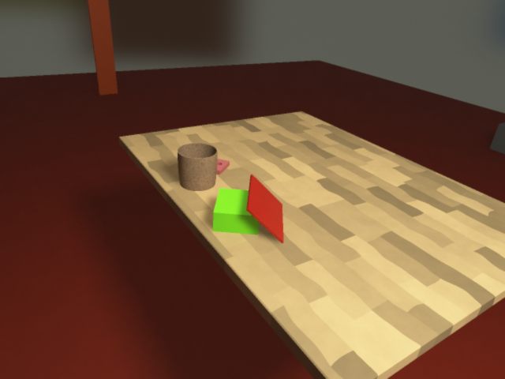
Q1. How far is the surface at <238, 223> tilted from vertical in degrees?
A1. 0

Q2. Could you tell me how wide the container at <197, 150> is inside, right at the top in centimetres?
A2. 9.7

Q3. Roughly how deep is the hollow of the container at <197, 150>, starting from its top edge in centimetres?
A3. 8.5

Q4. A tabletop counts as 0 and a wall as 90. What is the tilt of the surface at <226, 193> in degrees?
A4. 0

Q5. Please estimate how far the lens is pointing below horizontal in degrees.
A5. 29

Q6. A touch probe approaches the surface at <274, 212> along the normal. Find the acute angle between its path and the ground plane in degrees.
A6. 47

